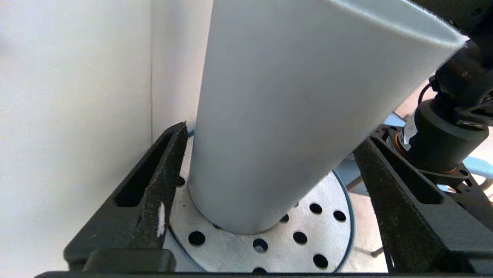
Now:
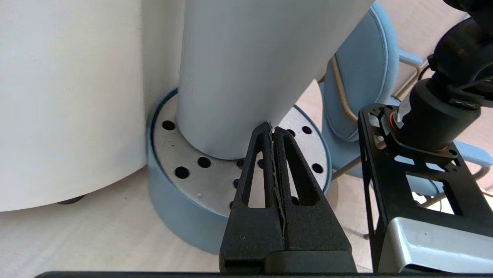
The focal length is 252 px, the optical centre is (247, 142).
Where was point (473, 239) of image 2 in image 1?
out of view
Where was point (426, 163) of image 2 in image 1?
[438, 185]
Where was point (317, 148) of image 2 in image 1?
[336, 190]
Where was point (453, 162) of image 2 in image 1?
[464, 182]
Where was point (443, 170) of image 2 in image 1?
[455, 191]
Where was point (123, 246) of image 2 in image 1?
out of view
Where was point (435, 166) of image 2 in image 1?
[446, 187]
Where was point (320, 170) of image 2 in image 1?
[342, 217]
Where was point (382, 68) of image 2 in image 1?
hidden
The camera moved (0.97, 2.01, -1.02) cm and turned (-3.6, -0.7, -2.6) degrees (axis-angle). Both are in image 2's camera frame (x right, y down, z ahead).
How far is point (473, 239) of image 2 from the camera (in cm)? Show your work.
In image 1: out of view, so can't triangulate
Estimated depth: about 27.6 cm
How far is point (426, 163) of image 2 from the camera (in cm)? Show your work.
In image 1: (438, 185)
Lens distortion: small
Without the rotation = (438, 185) rotated by (3.6, 0.7, 2.6) degrees = (439, 178)
Shift in y = 178 - 163 = 15 px
Pixels from centre = 178 - 142 = 36 px
Depth = (focal length * move down - pixels from centre * move ahead) / shift = (252 * 2.01 - 36 * (-1.02)) / 15 = (506.52 - (-36.72)) / 15 = 543.24 / 15 = 36.2 cm
